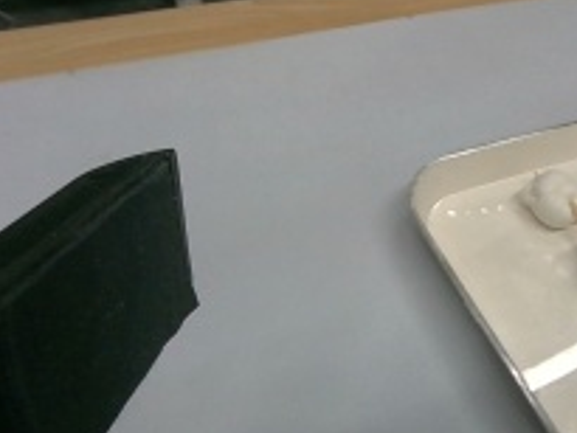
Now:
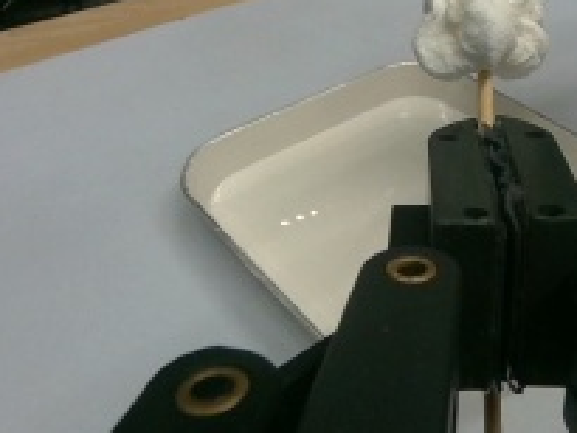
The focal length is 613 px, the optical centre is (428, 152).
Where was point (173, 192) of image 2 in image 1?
[392, 198]
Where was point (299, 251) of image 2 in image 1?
[510, 293]
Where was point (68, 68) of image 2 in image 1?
[307, 50]
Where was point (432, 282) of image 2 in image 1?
on the gripper
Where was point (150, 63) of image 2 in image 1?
[379, 58]
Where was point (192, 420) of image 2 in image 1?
on the gripper
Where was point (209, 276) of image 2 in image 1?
[421, 296]
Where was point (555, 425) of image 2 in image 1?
out of view
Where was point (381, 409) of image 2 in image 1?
on the gripper
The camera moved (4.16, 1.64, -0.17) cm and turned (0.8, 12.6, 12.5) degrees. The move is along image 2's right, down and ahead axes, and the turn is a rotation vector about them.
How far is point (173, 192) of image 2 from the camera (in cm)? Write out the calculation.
In image 1: (392, 198)
Lens distortion: small
Corrected for the turn = (392, 198) rotated by (-0.8, -12.6, -12.5) degrees = (266, 230)
Parallax in x = 266 - 173 = 93 px
Pixels from centre = 266 - 428 = -162 px
Depth = (focal length · move right - pixels from centre · move ahead) / parallax = (613 · 4.16 - (-162) · (-0.17)) / 93 = (2550.08 - 27.54) / 93 = 2522.54 / 93 = 27.1 cm
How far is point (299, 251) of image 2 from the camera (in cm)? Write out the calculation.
In image 1: (510, 293)
Lens distortion: small
Corrected for the turn = (510, 293) rotated by (-0.8, -12.6, -12.5) degrees = (405, 294)
Parallax in x = 405 - 299 = 106 px
Pixels from centre = 405 - 428 = -23 px
Depth = (focal length · move right - pixels from centre · move ahead) / parallax = (613 · 4.16 - (-23) · (-0.17)) / 106 = (2550.08 - 3.91) / 106 = 2546.17 / 106 = 24.0 cm
